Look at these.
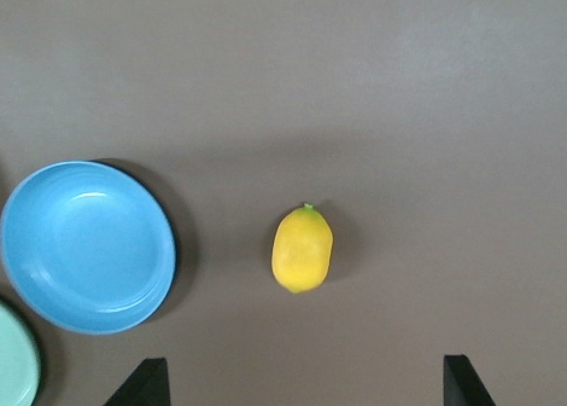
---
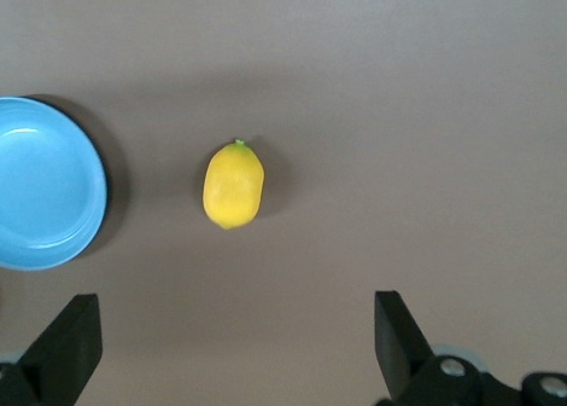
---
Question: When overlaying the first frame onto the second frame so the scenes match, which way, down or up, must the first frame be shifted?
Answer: up

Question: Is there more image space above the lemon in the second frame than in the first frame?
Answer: no

